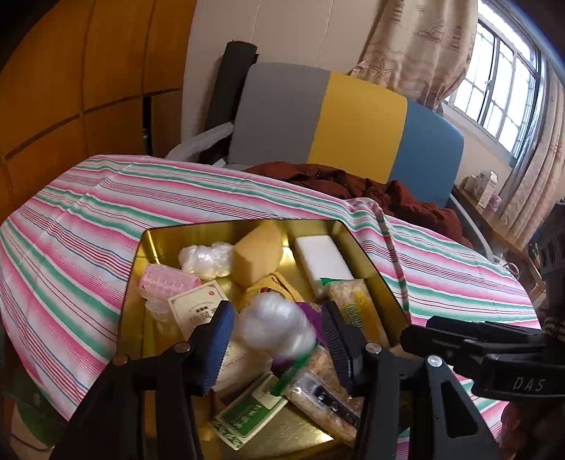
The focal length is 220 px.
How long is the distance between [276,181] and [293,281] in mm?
282

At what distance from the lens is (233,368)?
0.431 feet

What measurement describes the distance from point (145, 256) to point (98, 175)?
0.42 metres

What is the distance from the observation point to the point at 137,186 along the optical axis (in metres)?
0.40

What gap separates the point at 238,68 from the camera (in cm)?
88.1

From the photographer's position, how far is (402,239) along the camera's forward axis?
41.3cm

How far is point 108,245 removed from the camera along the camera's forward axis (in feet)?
0.86

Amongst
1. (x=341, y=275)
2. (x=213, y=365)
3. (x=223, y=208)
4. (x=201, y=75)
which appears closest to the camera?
(x=213, y=365)

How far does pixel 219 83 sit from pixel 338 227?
1.08 m

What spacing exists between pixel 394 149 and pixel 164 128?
1.25m

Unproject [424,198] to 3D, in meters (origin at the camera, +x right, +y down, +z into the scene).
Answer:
(0.703, -0.169, 0.911)

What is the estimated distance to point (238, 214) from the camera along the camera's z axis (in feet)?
1.22

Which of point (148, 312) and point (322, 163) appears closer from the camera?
point (148, 312)

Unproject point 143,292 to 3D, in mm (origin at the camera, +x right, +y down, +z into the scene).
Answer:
(-151, 65, 194)

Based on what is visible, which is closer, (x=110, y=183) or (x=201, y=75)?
(x=110, y=183)

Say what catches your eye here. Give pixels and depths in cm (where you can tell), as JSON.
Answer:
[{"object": "pink roller", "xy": [165, 280], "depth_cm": 20.4}, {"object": "window", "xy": [505, 95]}, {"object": "gold tin", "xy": [239, 223], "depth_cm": 27.7}, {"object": "white block", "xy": [323, 261], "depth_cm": 28.2}, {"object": "clear plastic wad", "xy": [278, 329]}, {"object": "yellow sponge", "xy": [257, 254], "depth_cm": 23.2}]

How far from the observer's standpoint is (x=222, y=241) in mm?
254

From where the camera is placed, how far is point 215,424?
0.11m
